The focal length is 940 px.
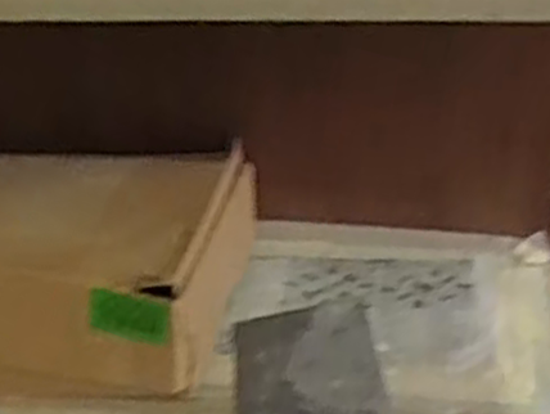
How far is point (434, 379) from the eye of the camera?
0.607 metres

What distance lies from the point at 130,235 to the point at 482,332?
247 mm

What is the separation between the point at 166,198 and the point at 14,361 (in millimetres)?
142

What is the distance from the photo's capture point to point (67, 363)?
595 mm

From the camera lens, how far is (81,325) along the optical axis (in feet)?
1.897

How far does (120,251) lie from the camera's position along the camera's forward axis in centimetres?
58.6

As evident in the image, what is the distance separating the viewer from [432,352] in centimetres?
62.7

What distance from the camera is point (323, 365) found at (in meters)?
0.626

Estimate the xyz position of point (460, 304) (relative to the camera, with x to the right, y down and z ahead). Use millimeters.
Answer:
(134, 70, 672)

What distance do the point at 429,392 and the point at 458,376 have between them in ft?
0.081

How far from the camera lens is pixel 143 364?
585 mm

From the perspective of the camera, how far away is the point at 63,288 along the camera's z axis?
57.3cm

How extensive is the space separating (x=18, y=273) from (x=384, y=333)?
0.247 metres

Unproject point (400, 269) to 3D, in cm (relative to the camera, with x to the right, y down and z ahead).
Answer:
(9.6, 4.7, 71.3)

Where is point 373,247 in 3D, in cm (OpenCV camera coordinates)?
(7.8, 3.2, 73.8)

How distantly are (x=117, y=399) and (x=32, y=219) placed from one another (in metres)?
0.127

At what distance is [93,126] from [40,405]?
21.2 centimetres

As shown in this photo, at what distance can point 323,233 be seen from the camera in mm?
752
